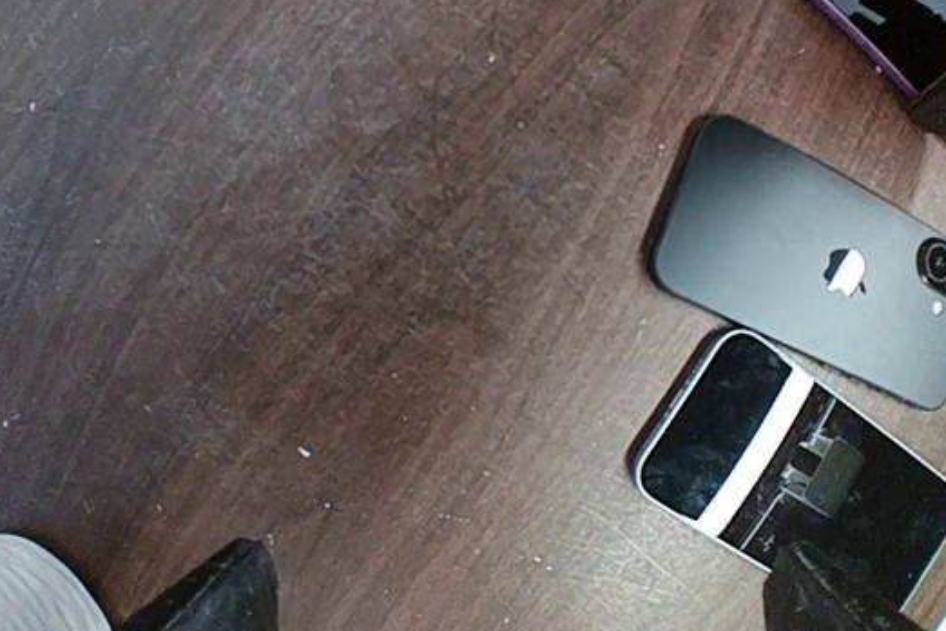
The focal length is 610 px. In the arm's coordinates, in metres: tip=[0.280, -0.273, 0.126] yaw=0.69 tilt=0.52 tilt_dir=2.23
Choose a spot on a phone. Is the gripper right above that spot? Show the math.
Phone: pixel (760, 459)
Where the gripper would land: (516, 452)
Offset right in the image ≈ 0.091 m
Offset up in the image ≈ -0.005 m
Image right, in the arm's axes = (cos(yaw), sin(yaw)) = (cos(0.69), sin(0.69)) = (0.771, 0.637)
Image up, in the arm's axes = (-sin(yaw), cos(yaw)) = (-0.637, 0.771)
Move = offset right × image right + offset up × image up = 0.091 × (0.771, 0.637) + (-0.005) × (-0.637, 0.771) = (0.073, 0.054) m
Goal = tip + move = (0.280, -0.273) + (0.073, 0.054) = (0.353, -0.219) m
Distance to move = √(0.073² + 0.054²) = 0.091 m
Lined up (within 0.02 m)? 0.091 ≥ 0.02, so no
